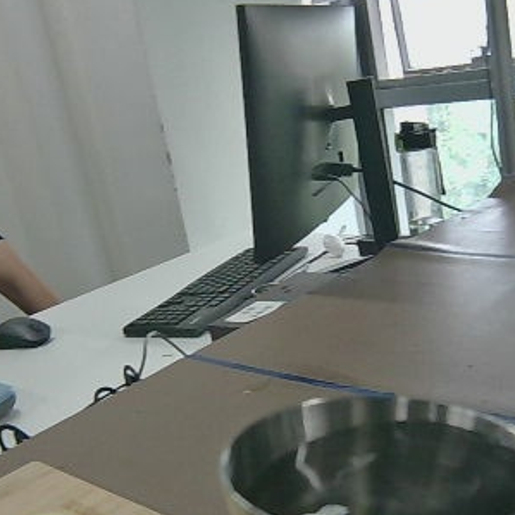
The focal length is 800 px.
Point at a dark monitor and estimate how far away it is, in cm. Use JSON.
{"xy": [298, 50], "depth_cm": 109.2}
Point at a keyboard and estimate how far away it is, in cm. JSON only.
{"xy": [226, 288], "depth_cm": 138.0}
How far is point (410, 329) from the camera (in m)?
0.838
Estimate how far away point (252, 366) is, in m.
0.805
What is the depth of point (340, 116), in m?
1.224
